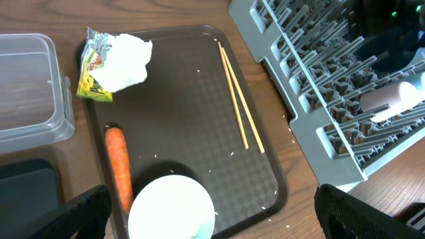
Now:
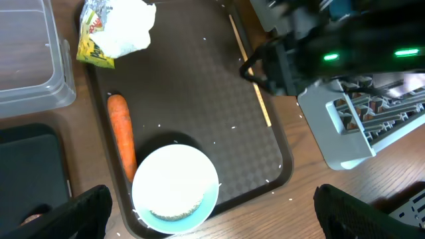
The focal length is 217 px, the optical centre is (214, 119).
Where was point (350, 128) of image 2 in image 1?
[342, 152]
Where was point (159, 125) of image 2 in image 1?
[155, 156]
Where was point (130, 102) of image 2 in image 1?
[127, 134]
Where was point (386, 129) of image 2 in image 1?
[378, 151]
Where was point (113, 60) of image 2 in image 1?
[112, 94]
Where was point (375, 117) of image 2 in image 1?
[365, 140]
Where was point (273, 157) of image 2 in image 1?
[268, 184]
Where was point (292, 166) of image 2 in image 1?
[287, 192]
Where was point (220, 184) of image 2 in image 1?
[216, 213]
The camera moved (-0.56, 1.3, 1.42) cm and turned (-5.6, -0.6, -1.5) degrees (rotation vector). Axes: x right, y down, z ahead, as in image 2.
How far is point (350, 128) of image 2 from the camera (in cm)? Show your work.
Same point in image 1: (342, 152)
Lens distortion: small
Corrected for the turn = (342, 152) rotated by (5.6, 0.6, 1.5) degrees = (343, 134)
Shift in x = 343 - 350 = -7 px, too small to triangulate
Estimated depth ~ 37.3 cm
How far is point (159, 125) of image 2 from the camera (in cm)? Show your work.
Same point in image 1: (155, 156)
Lens distortion: small
Corrected for the turn = (155, 156) rotated by (5.6, 0.6, 1.5) degrees = (157, 133)
Shift in y = 133 - 125 = 8 px, too small to triangulate
Estimated depth ~ 35.7 cm
